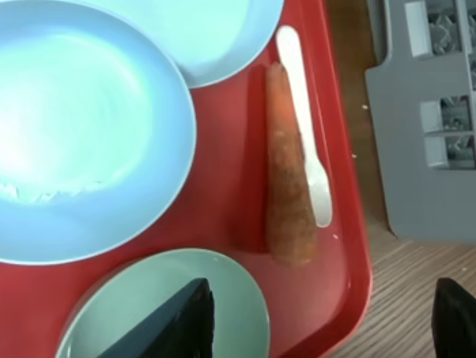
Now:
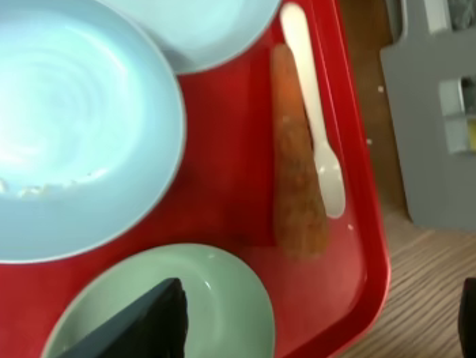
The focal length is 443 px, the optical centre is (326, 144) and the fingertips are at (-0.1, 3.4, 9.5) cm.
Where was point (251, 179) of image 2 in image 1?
[246, 188]
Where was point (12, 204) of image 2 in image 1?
[25, 209]
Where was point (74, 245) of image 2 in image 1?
[90, 248]
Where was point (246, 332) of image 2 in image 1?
[244, 334]
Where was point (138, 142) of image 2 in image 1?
[147, 152]
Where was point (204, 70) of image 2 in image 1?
[206, 85]
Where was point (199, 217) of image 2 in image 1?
[197, 224]
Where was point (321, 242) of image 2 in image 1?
[311, 250]
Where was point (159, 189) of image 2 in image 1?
[171, 197]
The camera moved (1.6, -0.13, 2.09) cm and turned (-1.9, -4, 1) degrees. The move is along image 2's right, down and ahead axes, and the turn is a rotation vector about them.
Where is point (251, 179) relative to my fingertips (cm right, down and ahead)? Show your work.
In image 1: (246, 188)
Lens distortion: small
Without the rotation = (246, 188) rotated by (1.9, 4, -1) degrees = (278, 174)
Parallax in x = 278 - 251 = 27 px
Pixels from centre = 278 - 326 = -48 px
Depth = (focal length * move right - pixels from centre * move ahead) / parallax = (443 * 1.6 - (-48) * 2.09) / 27 = (708.8 - (-100.32)) / 27 = 809.12 / 27 = 30.0 cm
Right of the camera = (x - centre x) * depth / focal length = (251 - 326) * 30.0 / 443 = -5.1 cm
Down from the camera = (y - centre y) * depth / focal length = (179 - 144) * 30.0 / 443 = 2.4 cm
From the fingertips = (right, down, depth) - fingertips = (-5.1, 2.4, 30.0) - (-0.1, 3.4, 9.5) = (-5.0, -1.0, 20.5) cm
Between the fingers? no
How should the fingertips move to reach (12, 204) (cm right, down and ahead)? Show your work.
In image 1: (25, 209)
Lens distortion: small
Without the rotation = (25, 209) rotated by (1.9, 4, -1) degrees = (70, 196)
Parallax in x = 70 - 12 = 58 px
Pixels from centre = 70 - 326 = -256 px
Depth = (focal length * move right - pixels from centre * move ahead) / parallax = (443 * 1.6 - (-256) * 2.09) / 58 = (708.8 - (-535.04)) / 58 = 1243.84 / 58 = 21.4 cm
Right of the camera ≈ -15.4 cm
Down from the camera ≈ 2.9 cm
From the fingertips = (right, down, depth) - fingertips = (-15.4, 2.9, 21.4) - (-0.1, 3.4, 9.5) = (-15.3, -0.5, 11.9) cm
Between the fingers? no
